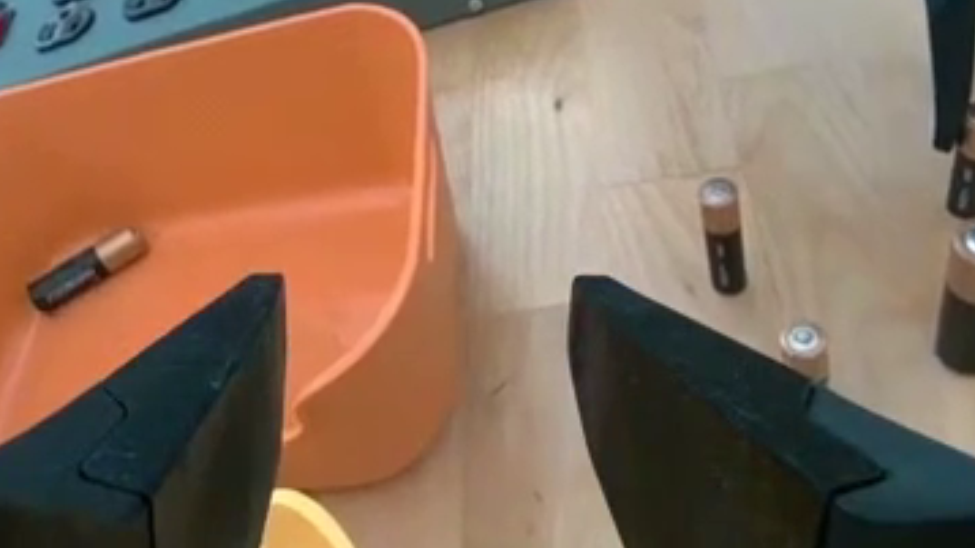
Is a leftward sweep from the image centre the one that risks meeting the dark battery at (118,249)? yes
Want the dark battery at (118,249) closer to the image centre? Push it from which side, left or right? left
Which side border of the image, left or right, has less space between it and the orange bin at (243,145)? left
